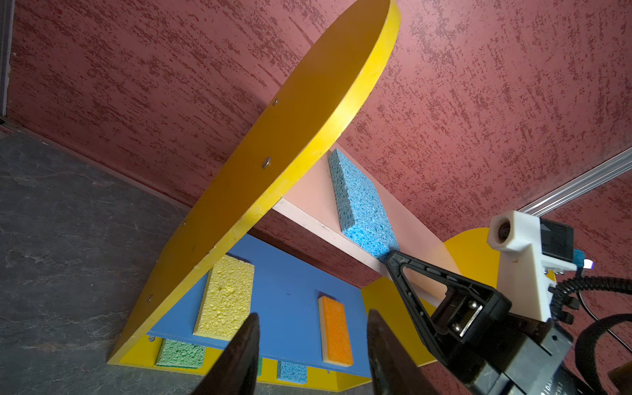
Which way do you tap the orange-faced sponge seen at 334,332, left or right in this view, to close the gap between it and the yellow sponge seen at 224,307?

Left.

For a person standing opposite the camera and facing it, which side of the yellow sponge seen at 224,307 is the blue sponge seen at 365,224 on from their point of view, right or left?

Left.

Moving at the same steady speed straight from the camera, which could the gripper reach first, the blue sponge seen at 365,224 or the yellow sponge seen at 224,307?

The blue sponge.

